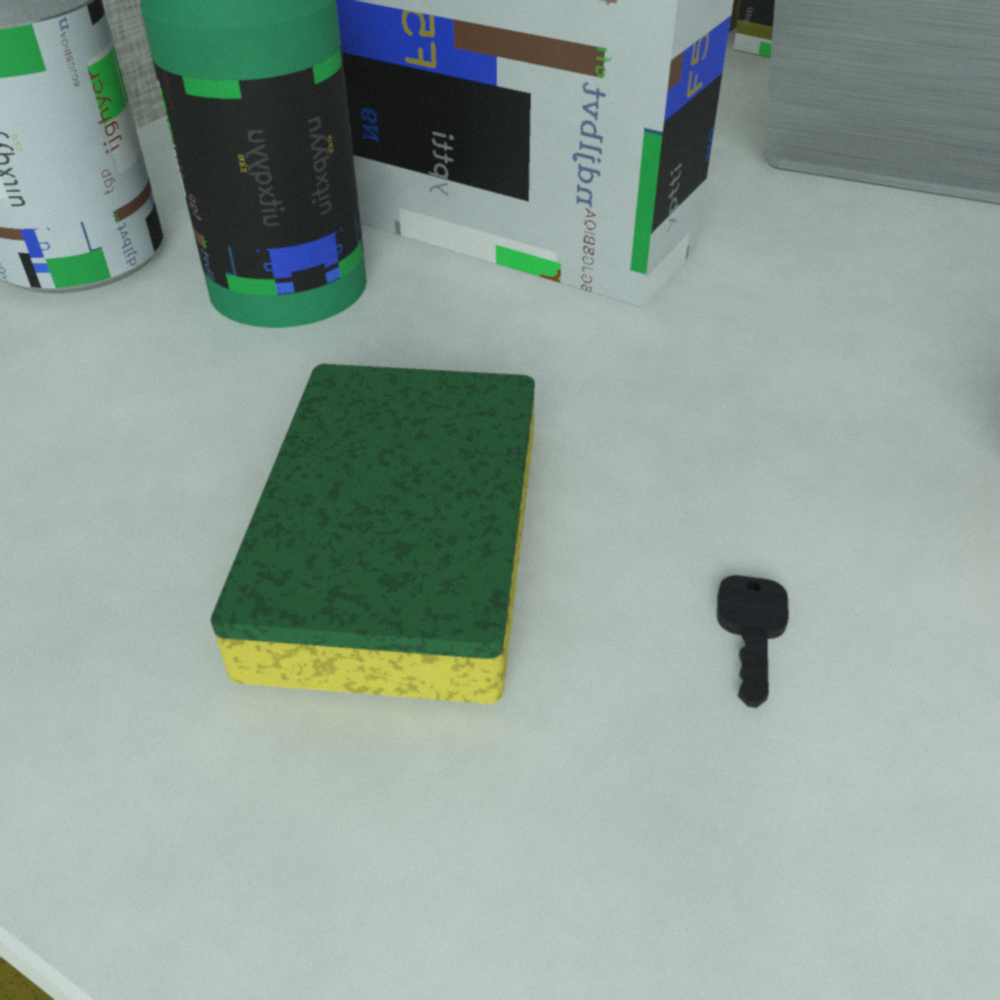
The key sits 269 mm from the camera.
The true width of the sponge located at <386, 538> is 75 mm.
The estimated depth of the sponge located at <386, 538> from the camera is 264 mm.
